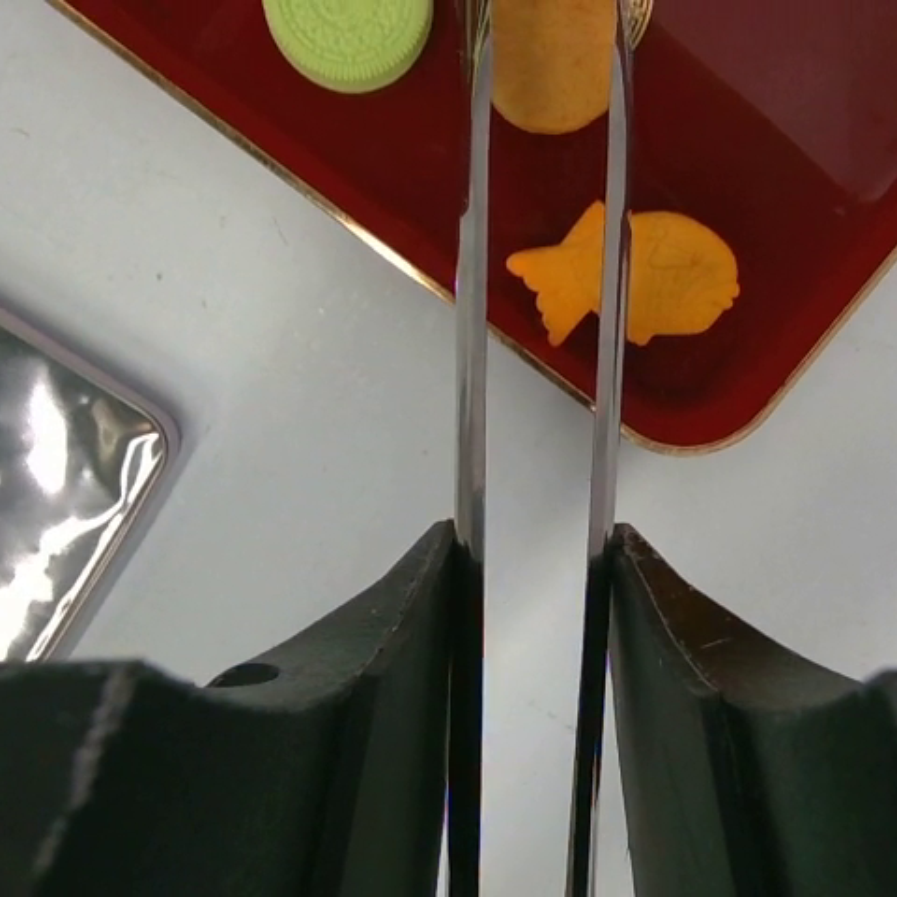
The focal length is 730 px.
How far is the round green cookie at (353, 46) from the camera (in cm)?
18.8
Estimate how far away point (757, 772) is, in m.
0.05
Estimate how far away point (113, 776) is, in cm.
3.5
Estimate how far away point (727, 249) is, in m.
0.20
